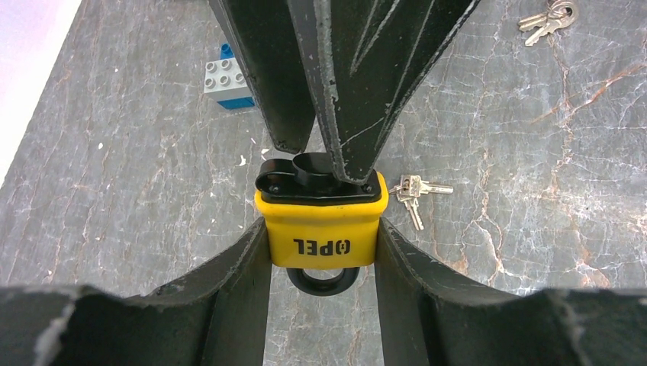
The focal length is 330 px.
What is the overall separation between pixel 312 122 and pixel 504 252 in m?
0.184

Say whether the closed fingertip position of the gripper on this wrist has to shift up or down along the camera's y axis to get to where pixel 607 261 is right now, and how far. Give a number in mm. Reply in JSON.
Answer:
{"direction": "down", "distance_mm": 33}

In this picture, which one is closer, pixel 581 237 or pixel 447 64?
pixel 581 237

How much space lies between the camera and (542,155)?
0.242 meters

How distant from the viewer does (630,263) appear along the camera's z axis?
0.214m

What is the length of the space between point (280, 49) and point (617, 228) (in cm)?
24.7

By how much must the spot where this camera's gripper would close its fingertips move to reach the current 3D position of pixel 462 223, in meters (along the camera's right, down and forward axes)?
(0.104, 0.012, 0.102)

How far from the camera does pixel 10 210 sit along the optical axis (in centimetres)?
42.4

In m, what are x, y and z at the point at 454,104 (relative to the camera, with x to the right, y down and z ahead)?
(0.103, -0.065, 0.269)

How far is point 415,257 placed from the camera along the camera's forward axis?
98 mm

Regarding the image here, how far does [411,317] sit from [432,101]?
9.08 inches

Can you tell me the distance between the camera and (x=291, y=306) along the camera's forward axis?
0.282 meters

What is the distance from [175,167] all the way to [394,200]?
23.3cm

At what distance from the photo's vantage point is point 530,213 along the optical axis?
238 millimetres

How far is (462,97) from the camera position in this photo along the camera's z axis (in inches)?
10.55

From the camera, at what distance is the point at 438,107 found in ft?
0.895

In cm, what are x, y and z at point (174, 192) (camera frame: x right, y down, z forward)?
(-16.1, 0.9, 34.4)

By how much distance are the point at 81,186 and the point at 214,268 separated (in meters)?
0.400

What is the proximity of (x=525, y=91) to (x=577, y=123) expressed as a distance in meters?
0.043

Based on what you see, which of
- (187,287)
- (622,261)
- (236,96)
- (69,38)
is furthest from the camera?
(69,38)

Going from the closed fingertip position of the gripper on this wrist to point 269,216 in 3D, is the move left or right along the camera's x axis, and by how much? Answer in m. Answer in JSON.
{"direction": "left", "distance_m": 0.019}

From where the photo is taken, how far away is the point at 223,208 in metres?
0.321

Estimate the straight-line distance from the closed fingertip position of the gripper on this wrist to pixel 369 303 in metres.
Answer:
0.140

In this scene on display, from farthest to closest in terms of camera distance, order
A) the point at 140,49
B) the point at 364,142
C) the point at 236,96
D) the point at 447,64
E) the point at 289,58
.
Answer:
the point at 140,49, the point at 236,96, the point at 447,64, the point at 289,58, the point at 364,142

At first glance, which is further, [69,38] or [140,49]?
[69,38]

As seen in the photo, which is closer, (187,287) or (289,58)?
(187,287)

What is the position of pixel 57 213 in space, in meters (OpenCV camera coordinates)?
(-0.328, 0.035, 0.395)
